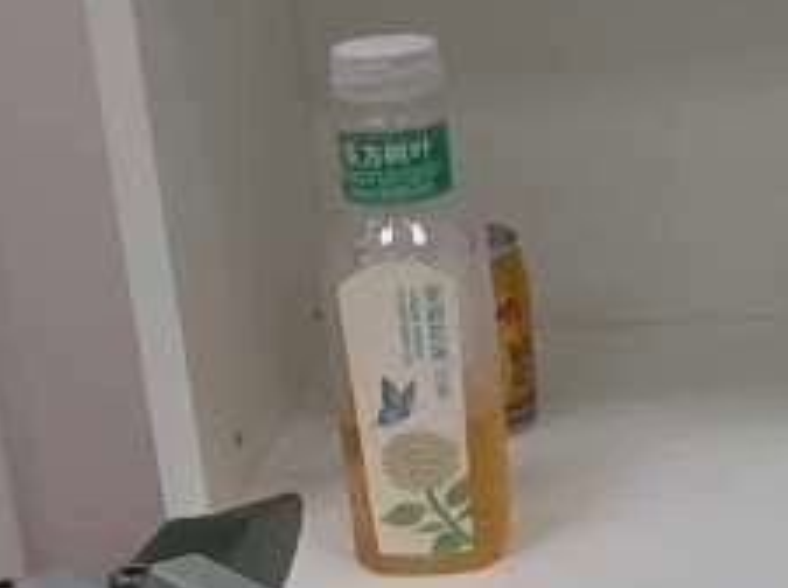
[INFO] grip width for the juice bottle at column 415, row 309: 5.7 cm
